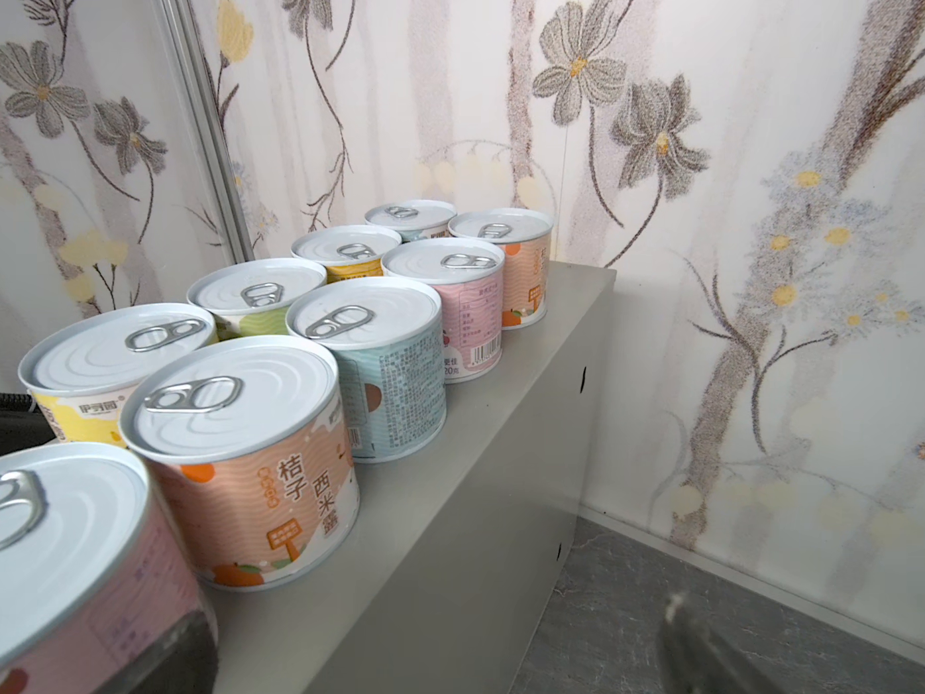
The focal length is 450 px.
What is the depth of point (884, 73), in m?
0.342
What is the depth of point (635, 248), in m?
0.497
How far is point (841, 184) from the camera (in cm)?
38.3
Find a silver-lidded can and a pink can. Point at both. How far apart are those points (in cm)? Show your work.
Silver-lidded can: pixel (372, 318), depth ≈ 21.3 cm
Pink can: pixel (456, 266), depth ≈ 26.4 cm
Difference in the image plane ≈ 5.5 cm
Depth difference = 26.4 − 21.3 = 5.1 cm
Straight-line distance = √(difference in the image plane² + depth difference²) = √(5.5² + 5.1²) = 7.5 cm
